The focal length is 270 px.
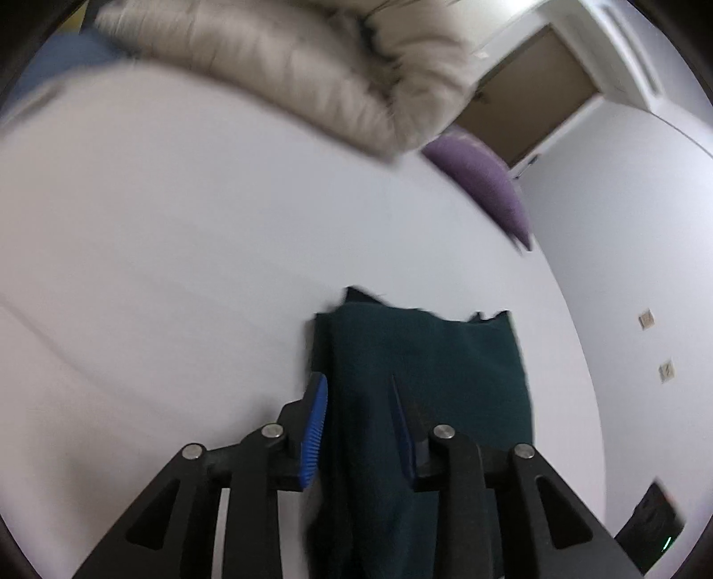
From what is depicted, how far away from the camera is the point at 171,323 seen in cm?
13.8

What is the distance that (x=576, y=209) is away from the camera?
149.3cm

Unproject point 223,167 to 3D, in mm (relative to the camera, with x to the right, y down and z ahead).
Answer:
(-133, -140, 223)

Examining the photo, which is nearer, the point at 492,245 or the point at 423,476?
the point at 423,476

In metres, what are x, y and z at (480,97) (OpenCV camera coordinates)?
(1.115, -1.892, 1.716)

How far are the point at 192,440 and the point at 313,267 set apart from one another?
0.533 feet

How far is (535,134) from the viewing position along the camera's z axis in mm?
1842

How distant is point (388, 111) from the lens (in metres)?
0.363

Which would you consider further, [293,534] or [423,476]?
[293,534]

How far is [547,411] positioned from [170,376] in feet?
1.676

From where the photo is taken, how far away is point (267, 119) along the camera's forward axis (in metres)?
0.315

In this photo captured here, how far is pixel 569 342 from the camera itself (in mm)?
622

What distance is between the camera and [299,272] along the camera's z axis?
8.46 inches

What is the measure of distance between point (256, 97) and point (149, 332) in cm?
42.9

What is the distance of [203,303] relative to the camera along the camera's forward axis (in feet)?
0.515

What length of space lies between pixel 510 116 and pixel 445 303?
2.673m

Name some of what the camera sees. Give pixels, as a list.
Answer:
- garment (446,370)

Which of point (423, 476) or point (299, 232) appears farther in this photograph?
point (299, 232)
